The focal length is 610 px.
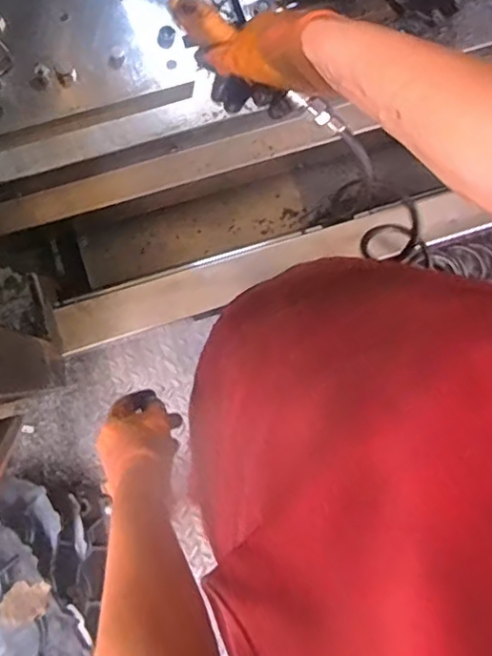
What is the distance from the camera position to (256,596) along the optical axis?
0.310 metres

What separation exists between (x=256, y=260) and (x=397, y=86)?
55.8 centimetres

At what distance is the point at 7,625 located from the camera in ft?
4.140

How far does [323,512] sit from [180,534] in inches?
22.42

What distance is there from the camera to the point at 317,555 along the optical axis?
1.023ft

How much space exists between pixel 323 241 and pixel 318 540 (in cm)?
73.6

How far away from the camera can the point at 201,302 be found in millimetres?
922

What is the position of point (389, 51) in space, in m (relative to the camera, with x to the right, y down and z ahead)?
(0.106, -0.205, 0.442)

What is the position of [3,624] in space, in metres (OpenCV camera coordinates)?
(-0.472, 0.546, 1.260)

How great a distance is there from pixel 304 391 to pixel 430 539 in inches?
5.61

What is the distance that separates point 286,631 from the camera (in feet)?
0.950

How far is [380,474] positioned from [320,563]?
5.2 centimetres

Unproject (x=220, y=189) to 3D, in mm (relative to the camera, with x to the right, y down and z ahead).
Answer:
(-50, -274, 1174)

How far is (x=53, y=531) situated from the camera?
135.6cm

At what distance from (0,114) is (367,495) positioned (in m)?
0.682

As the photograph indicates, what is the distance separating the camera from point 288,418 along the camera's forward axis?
42.2cm

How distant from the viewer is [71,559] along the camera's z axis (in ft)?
4.533

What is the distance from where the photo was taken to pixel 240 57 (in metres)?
0.507
